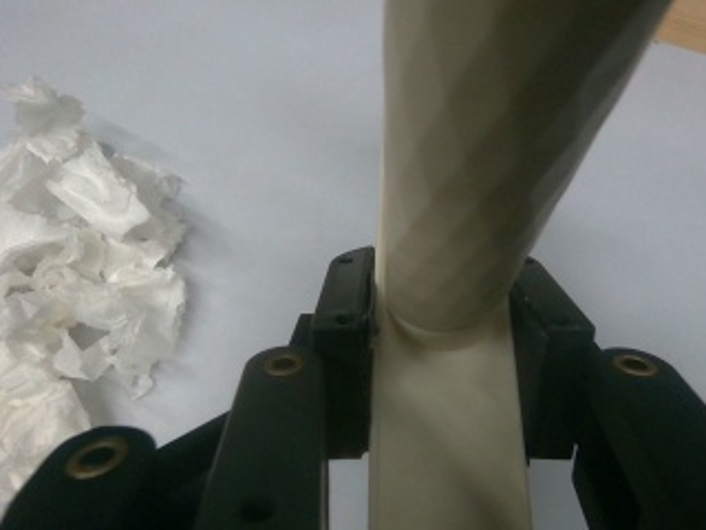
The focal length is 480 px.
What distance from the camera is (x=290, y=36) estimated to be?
276 millimetres

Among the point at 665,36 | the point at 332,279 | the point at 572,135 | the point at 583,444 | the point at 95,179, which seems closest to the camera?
the point at 572,135

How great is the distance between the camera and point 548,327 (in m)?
0.074

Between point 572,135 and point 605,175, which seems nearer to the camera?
point 572,135

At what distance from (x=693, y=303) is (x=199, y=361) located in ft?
0.622

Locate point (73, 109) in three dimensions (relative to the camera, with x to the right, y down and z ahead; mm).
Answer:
(-118, -66, 210)

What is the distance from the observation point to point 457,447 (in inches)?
2.95

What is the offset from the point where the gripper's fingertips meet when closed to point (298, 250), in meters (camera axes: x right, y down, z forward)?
(-0.038, -0.012, 0.092)

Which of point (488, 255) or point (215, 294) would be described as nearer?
point (488, 255)

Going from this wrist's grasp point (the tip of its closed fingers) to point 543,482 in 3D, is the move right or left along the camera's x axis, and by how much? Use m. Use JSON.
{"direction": "right", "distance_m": 0.045}

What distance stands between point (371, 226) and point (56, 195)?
12.3 cm

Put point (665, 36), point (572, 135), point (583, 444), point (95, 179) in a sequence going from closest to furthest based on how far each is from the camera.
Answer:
1. point (572, 135)
2. point (583, 444)
3. point (95, 179)
4. point (665, 36)

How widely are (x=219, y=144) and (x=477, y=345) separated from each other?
191 millimetres

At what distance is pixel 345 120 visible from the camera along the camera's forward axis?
23.9cm

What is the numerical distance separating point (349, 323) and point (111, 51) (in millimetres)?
277

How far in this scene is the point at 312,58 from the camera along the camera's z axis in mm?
265

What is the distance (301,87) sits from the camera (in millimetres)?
254

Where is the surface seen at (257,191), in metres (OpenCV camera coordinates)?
(-0.043, -0.034, 0.221)

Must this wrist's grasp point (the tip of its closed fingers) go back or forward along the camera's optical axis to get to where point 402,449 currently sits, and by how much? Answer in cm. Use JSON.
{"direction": "back", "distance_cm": 3.6}

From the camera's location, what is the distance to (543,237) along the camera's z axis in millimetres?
196

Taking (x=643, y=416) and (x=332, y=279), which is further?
(x=332, y=279)

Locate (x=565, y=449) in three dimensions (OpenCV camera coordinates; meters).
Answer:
(0.036, 0.031, 0.078)

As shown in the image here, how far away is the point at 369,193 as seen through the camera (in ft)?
0.707

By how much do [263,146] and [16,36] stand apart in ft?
0.602

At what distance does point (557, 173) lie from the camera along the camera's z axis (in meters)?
0.050

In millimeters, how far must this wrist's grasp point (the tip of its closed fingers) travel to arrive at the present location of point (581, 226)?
120
